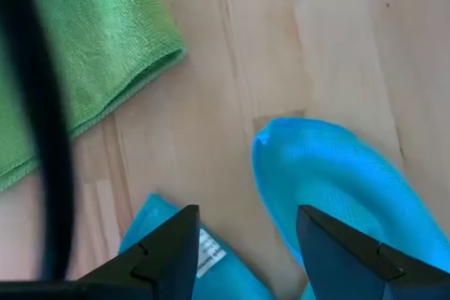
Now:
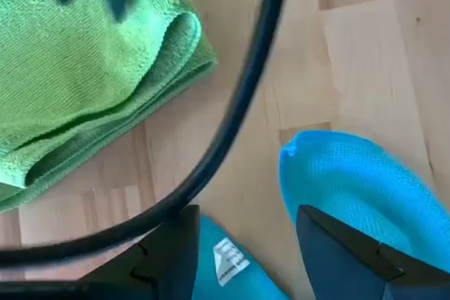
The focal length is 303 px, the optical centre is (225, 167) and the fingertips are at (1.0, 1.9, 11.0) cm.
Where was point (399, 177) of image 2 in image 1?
[371, 163]
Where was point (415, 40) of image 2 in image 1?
[383, 25]
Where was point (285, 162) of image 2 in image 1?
[258, 151]
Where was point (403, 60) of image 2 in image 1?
[373, 46]
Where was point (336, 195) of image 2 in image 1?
[310, 182]
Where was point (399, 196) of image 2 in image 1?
[372, 181]
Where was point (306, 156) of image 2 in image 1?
[279, 144]
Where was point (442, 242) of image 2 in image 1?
[412, 225]
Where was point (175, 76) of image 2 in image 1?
[144, 65]
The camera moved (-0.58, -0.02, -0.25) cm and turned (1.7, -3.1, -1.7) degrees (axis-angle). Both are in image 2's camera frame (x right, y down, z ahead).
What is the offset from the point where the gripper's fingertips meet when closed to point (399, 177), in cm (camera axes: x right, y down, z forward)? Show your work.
In image 1: (371, 163)
Lens distortion: small
Corrected for the turn = (371, 163) rotated by (-1.7, 3.1, 1.7) degrees = (392, 177)
Parallax in x = 392 − 399 = -7 px, too small to triangulate
Depth ≈ 15.5 cm
Right of the camera = (x − centre x) × depth / focal length = (399 − 225) × 15.5 / 303 = 8.9 cm
Down from the camera = (y − centre y) × depth / focal length = (177 − 167) × 15.5 / 303 = 0.5 cm
From the fingertips = (right, down, depth) − fingertips = (8.9, 0.5, 15.5) − (1.0, 1.9, 11.0) = (7.9, -1.4, 4.5) cm
Would closing now pinch that exact spot? no
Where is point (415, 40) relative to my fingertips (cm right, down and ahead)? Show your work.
In image 1: (383, 25)
Lens distortion: small
Corrected for the turn = (383, 25) rotated by (-1.7, 3.1, 1.7) degrees = (406, 37)
Parallax in x = 406 − 415 = -9 px, too small to triangulate
Depth ≈ 17.7 cm
Right of the camera = (x − centre x) × depth / focal length = (415 − 225) × 17.7 / 303 = 11.1 cm
Down from the camera = (y − centre y) × depth / focal length = (40 − 167) × 17.7 / 303 = -7.4 cm
From the fingertips = (right, down, depth) − fingertips = (11.1, -7.4, 17.7) − (1.0, 1.9, 11.0) = (10.1, -9.3, 6.7) cm
Would closing now pinch that exact spot? no
